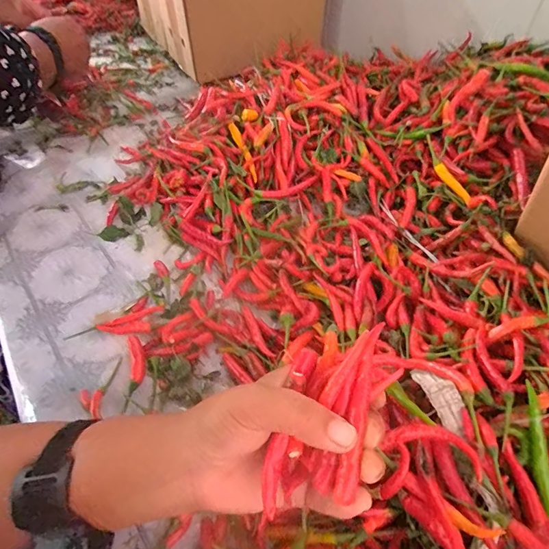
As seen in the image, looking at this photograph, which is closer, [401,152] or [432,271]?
[432,271]

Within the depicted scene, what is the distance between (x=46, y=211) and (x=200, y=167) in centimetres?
19.6

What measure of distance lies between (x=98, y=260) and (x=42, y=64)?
22.9 cm

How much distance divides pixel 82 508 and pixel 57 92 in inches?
23.50

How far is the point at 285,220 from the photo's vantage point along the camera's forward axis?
0.432 metres

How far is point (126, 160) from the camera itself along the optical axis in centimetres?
54.6

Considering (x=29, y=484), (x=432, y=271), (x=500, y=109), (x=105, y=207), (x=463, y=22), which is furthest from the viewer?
(x=463, y=22)

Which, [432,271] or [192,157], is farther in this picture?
[192,157]

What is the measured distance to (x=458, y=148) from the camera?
0.440 m

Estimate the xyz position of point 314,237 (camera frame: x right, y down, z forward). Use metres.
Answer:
(0.045, -0.041, 0.428)

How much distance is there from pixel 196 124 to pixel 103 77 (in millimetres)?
318

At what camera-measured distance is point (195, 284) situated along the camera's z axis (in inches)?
16.08

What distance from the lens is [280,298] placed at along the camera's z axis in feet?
1.281

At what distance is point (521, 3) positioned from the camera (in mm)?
510

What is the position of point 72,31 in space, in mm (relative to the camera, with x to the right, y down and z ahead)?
(-299, -359, 563)

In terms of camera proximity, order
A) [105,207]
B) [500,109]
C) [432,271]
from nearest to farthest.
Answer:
[432,271]
[500,109]
[105,207]

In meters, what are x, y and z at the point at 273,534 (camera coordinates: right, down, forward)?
(-0.001, 0.178, 0.261)

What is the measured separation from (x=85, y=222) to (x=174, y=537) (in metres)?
0.357

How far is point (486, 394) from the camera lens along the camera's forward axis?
0.267 meters

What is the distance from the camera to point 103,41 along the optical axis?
0.820 m

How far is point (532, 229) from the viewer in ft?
1.163

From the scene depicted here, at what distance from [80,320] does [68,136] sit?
14.10 inches
